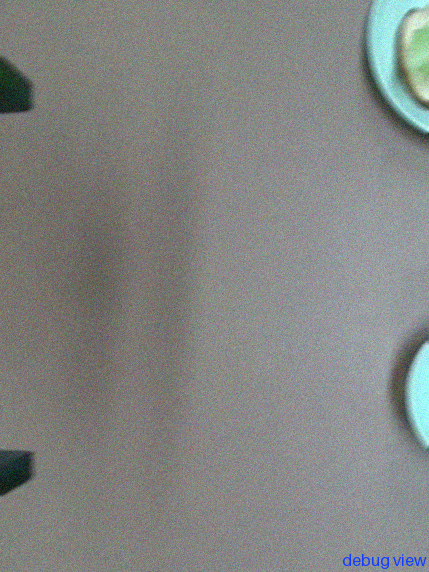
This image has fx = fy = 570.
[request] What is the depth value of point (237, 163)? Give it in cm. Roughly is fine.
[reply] 56
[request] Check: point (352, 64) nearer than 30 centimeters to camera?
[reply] No
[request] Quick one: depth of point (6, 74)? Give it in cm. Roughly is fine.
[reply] 14
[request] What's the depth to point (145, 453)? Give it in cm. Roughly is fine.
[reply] 55
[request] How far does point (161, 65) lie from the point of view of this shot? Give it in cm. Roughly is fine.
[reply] 58
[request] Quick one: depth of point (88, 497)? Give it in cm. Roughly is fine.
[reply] 56
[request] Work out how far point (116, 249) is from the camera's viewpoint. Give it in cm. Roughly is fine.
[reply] 57
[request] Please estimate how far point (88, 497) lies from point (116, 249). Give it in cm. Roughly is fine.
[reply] 25
